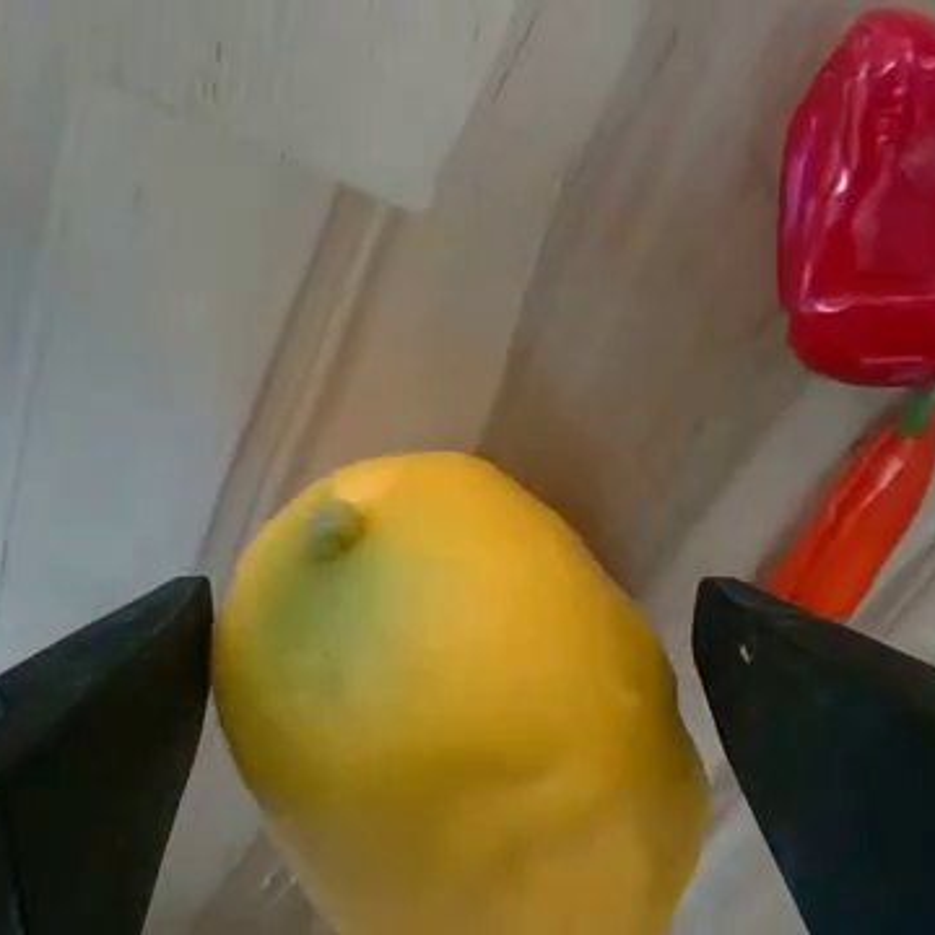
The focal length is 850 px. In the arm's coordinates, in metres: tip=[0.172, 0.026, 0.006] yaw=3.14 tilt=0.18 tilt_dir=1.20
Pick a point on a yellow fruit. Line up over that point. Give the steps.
Yellow fruit: pixel (455, 702)
Going straight down, the gripper lands at: (465, 621)
Error right in the picture ≈ -0.002 m
Error up in the picture ≈ 0.003 m
Picture right, in the arm's axes = (cos(yaw), sin(yaw)) = (cos(3.14), sin(3.14)) = (-1.000, 0.002)
Picture up, in the arm's axes = (-sin(yaw), cos(yaw)) = (-0.002, -1.000)
Move = error right · picture right + error up · picture up = -0.002 · (-1.000, 0.002) + 0.003 · (-0.002, -1.000) = (0.002, -0.003) m
Target = tip + move = (0.172, 0.026) + (0.002, -0.003) = (0.174, 0.023) m
Distance to move = √(0.002² + (-0.003)²) = 0.004 m
Lined up already (within 0.02 m)? 0.004 < 0.02, so yes
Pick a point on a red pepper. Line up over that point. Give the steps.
Red pepper: pixel (925, 201)
Going straight down, the gripper lands at: (465, 621)
Error right in the picture ≈ 0.045 m
Error up in the picture ≈ 0.052 m
Picture right, in the arm's axes = (cos(yaw), sin(yaw)) = (cos(3.14), sin(3.14)) = (-1.000, 0.002)
Picture up, in the arm's axes = (-sin(yaw), cos(yaw)) = (-0.002, -1.000)
Move = error right · picture right + error up · picture up = 0.045 · (-1.000, 0.002) + 0.052 · (-0.002, -1.000) = (-0.045, -0.052) m
Target = tip + move = (0.172, 0.026) + (-0.045, -0.052) = (0.127, -0.026) m
Distance to move = √((-0.045)² + (-0.052)²) = 0.069 m
Lined up already (within 0.02 m)? 0.069 ≥ 0.02, so no
